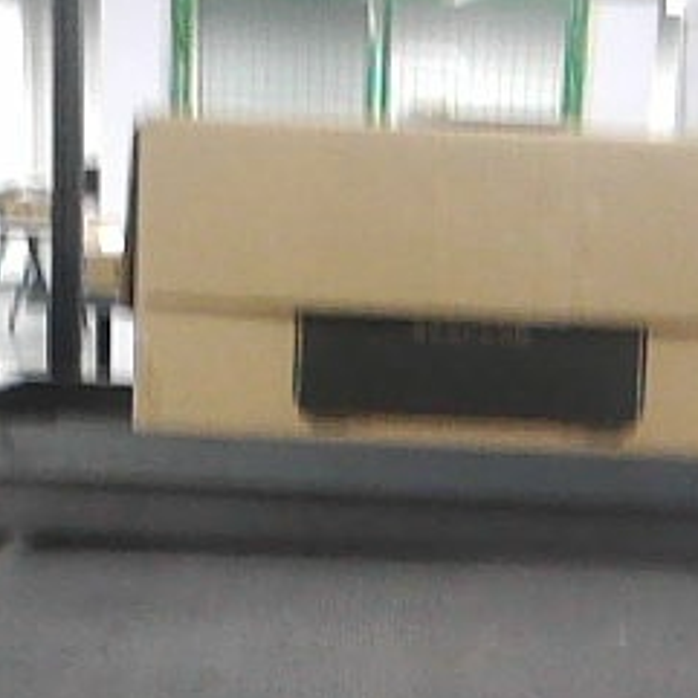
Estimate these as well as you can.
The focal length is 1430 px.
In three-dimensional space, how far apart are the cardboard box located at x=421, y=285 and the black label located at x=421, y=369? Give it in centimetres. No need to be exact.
6 cm.
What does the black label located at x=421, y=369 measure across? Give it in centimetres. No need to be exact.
7 cm.
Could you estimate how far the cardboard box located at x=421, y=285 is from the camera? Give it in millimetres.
981 mm.
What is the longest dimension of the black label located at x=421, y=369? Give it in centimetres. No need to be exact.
24 cm.
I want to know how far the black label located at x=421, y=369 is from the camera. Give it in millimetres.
992 mm.
